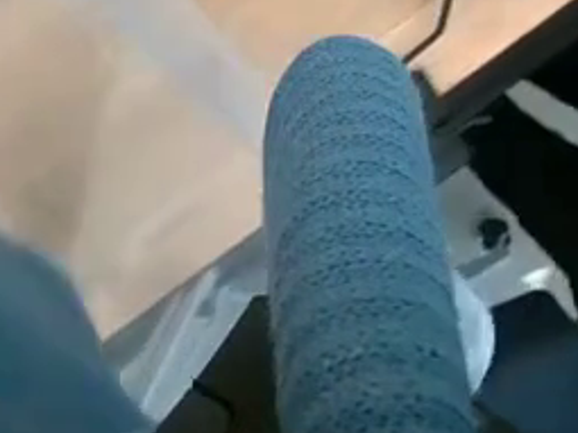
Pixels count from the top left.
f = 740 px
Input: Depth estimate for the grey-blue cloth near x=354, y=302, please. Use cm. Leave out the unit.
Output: 6.5
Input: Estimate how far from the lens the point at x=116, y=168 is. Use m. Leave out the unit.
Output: 0.325
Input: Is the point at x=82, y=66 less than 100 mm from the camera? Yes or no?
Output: no
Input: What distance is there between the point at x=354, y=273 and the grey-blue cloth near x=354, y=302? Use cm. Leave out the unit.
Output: 0.3
